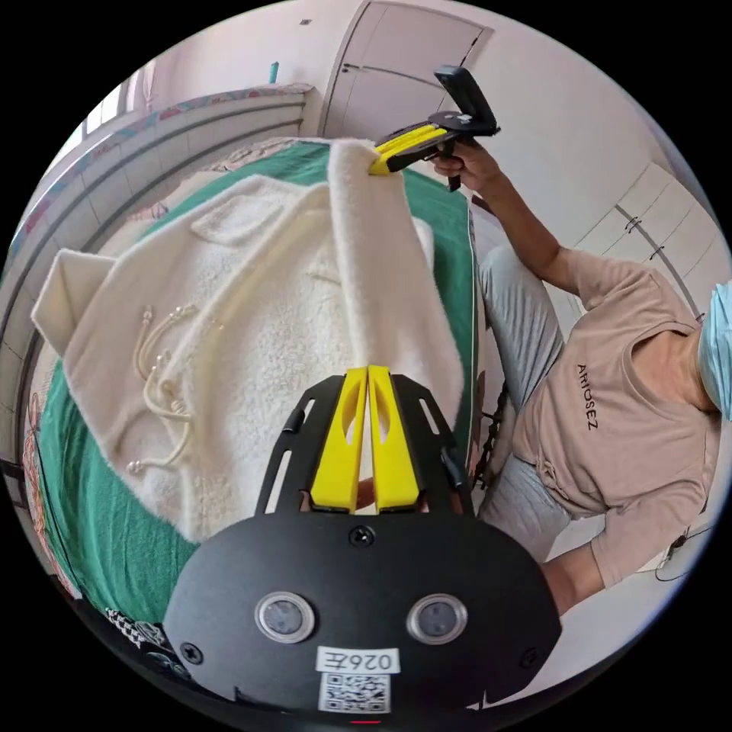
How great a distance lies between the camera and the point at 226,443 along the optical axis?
0.682 ft

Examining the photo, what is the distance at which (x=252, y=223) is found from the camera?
0.323 m

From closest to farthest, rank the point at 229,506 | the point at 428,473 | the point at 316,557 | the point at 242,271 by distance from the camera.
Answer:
1. the point at 316,557
2. the point at 428,473
3. the point at 229,506
4. the point at 242,271

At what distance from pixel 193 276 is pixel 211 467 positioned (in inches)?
11.87

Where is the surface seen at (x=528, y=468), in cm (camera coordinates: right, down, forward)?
(34.4, 20.6, 35.5)

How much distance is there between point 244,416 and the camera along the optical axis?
22.5 cm

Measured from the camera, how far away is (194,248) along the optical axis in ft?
0.913

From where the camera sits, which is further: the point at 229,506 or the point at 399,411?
the point at 229,506

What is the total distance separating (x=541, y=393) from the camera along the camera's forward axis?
384mm

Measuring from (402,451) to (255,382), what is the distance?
227 millimetres

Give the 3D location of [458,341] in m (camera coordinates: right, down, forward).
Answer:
(0.160, -0.055, 0.358)

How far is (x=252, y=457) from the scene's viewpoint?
0.696 feet

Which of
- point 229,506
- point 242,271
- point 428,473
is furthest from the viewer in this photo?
point 242,271

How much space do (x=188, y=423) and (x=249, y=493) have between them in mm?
112

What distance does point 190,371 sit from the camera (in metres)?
0.209

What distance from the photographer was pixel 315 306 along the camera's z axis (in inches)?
11.71

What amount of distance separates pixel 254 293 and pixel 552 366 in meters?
0.623

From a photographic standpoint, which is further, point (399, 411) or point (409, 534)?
point (399, 411)

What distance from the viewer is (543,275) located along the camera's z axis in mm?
374

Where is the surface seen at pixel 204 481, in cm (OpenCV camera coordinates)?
(-18.9, 12.6, 18.4)

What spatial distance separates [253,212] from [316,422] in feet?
1.597

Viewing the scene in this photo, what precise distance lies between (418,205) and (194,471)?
0.762 meters
